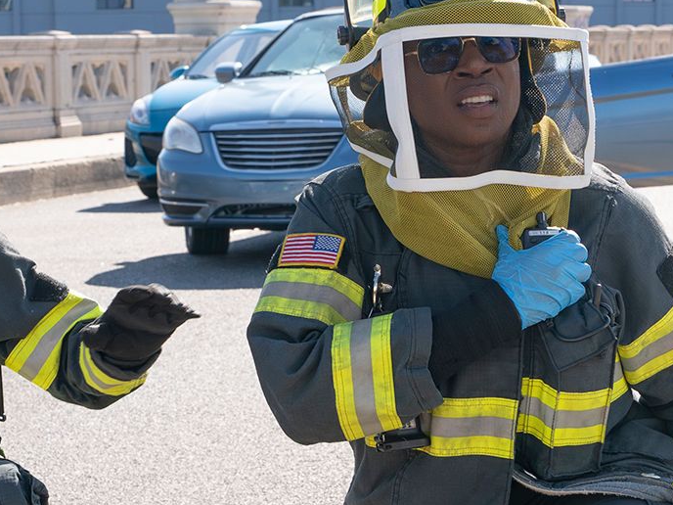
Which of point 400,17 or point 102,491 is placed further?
point 102,491

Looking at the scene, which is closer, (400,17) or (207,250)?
(400,17)

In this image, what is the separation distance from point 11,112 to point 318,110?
8252 mm

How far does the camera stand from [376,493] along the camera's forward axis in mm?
2805

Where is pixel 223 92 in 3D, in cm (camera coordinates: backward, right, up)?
(-1008, -74, 105)

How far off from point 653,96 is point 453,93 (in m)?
7.54

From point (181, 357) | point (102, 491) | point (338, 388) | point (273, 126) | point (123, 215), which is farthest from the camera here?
point (123, 215)

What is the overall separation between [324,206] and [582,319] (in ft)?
1.75

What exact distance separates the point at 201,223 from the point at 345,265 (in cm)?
671

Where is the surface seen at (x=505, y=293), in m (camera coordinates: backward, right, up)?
(-2.65, 0.29, -0.07)

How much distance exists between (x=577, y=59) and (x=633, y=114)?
24.0 feet

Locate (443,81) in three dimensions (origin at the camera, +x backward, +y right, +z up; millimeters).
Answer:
(-2838, 198, 315)

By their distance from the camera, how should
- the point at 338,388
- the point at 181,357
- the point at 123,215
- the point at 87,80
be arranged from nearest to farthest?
the point at 338,388
the point at 181,357
the point at 123,215
the point at 87,80

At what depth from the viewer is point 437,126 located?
2863 mm

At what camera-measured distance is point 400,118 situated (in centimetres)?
277

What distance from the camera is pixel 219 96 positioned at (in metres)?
9.98

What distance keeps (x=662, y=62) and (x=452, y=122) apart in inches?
307

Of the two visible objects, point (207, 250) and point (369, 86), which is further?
point (207, 250)

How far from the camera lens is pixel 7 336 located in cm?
302

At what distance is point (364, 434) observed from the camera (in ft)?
8.76

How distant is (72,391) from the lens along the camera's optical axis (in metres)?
3.01

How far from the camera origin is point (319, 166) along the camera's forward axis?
30.2 feet

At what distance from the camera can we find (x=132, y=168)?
1288cm
